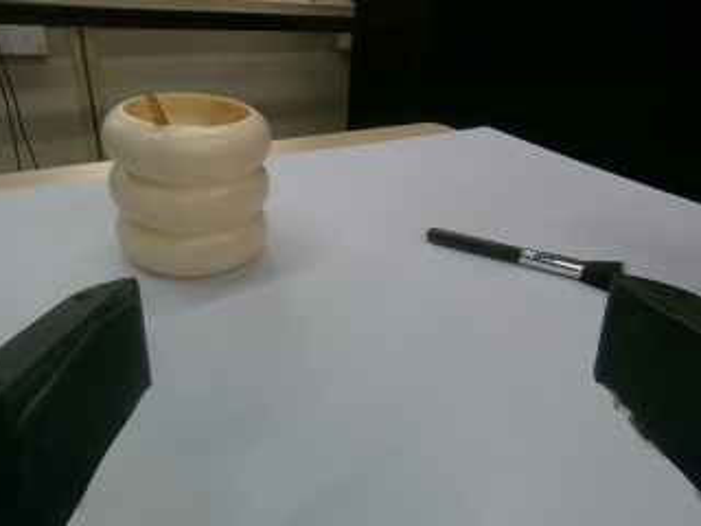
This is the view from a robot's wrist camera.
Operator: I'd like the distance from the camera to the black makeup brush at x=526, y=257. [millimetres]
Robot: Depth: 373 millimetres.
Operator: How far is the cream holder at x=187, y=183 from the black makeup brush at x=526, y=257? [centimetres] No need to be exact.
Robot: ~26 centimetres
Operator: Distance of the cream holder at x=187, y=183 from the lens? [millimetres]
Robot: Estimated at 267 millimetres.
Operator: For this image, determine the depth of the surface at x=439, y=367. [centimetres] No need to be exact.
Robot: The depth is 27 centimetres.
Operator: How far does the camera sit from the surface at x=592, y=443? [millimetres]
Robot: Its depth is about 236 millimetres.
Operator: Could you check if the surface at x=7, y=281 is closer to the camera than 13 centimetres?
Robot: nope
